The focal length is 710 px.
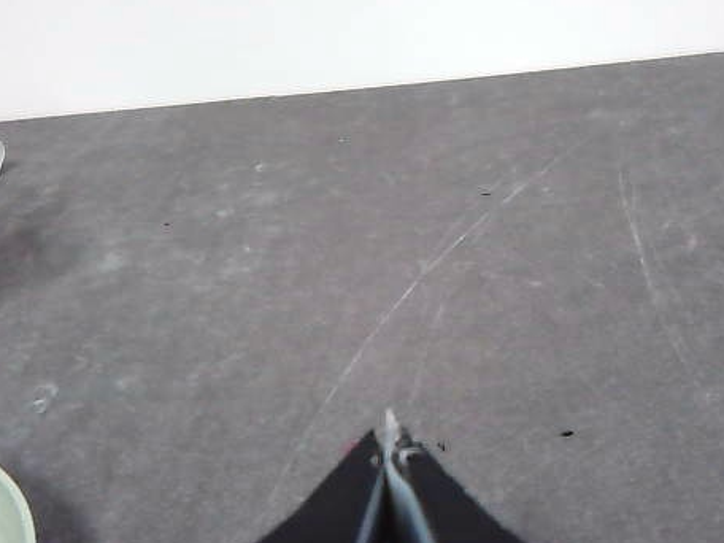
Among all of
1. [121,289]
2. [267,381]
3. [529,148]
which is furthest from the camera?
[529,148]

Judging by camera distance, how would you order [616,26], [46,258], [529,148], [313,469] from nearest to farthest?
[313,469], [46,258], [529,148], [616,26]

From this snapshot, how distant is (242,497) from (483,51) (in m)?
0.57

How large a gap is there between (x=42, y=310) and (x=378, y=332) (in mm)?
204

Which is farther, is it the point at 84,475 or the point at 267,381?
the point at 267,381

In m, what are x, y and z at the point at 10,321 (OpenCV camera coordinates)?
(-0.202, 0.029, 0.421)

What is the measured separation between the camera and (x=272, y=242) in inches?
18.70

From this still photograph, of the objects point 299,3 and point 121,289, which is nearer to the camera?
point 121,289

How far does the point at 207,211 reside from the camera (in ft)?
1.73

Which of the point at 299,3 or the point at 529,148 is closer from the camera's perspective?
the point at 529,148

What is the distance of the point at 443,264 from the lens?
0.43 metres

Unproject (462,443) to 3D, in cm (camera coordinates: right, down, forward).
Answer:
(4.2, 7.3, 29.6)

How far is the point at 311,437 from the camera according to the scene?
310 mm

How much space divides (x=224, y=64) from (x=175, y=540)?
1.882ft

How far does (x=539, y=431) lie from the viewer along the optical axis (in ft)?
0.97

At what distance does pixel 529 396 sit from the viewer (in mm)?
316

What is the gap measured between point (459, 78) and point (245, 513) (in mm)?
570

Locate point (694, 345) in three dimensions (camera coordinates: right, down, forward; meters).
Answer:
(0.158, 0.035, 0.334)

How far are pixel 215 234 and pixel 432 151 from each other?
0.20 meters

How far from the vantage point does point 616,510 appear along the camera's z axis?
0.845ft

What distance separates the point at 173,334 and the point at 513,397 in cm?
18.7

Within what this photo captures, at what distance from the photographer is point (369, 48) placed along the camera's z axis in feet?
2.40

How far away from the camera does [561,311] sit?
370 millimetres
